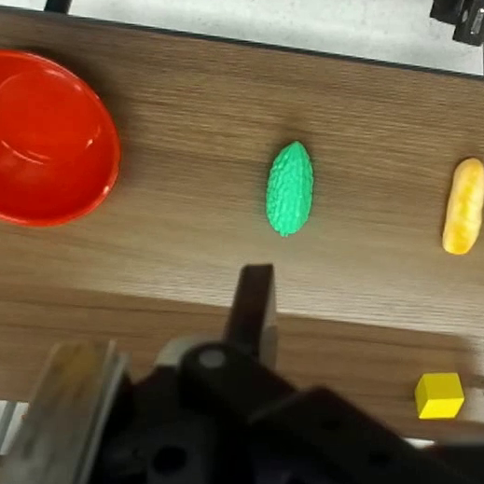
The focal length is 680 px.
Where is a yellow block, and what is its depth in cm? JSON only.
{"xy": [439, 394], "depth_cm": 78.2}
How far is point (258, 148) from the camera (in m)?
0.633
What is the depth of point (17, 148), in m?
0.619
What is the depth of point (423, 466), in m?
0.082
